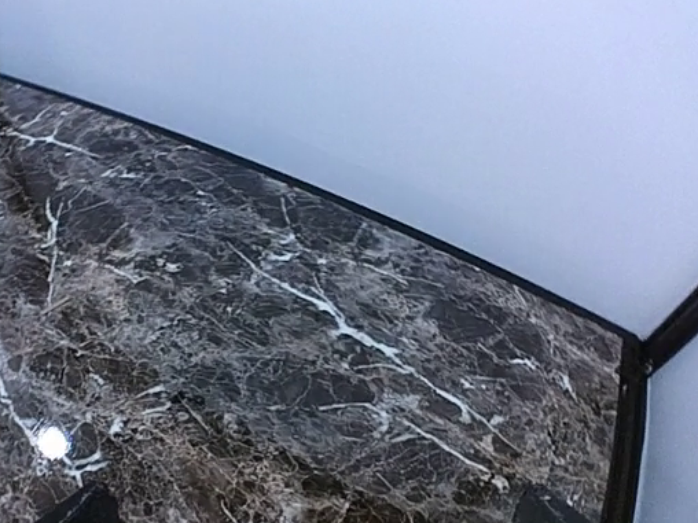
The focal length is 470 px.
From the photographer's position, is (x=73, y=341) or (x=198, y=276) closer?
(x=73, y=341)

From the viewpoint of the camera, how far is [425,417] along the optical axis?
0.36 m

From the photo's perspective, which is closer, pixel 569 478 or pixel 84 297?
pixel 569 478

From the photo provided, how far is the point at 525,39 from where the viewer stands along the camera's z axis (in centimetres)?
36.0

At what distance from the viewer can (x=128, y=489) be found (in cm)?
28.2

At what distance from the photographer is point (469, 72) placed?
1.320 ft

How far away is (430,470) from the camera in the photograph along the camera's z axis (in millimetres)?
334

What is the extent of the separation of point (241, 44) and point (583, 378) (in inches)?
19.73

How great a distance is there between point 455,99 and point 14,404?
47.6cm

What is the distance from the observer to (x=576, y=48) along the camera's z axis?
346 millimetres

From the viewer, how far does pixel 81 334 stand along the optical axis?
0.36 meters

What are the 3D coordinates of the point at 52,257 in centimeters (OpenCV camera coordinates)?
(-29.3, -0.6, 40.4)

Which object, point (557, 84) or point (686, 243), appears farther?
point (686, 243)

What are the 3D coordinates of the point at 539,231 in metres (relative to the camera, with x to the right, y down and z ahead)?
(0.202, -0.033, 0.473)

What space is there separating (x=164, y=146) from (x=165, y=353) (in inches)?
11.83

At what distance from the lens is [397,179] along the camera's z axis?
20.09 inches

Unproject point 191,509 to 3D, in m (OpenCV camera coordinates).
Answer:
(-0.107, 0.173, 0.282)

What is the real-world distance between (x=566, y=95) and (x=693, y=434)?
32.5 cm

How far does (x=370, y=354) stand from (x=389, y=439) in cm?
7.8

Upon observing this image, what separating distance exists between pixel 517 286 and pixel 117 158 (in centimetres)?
48.9

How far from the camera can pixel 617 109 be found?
1.183 feet

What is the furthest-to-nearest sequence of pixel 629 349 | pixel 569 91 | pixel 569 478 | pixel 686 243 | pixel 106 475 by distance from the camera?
pixel 629 349 > pixel 686 243 > pixel 569 91 > pixel 569 478 > pixel 106 475

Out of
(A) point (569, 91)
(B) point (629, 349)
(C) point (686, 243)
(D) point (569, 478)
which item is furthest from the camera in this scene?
(B) point (629, 349)
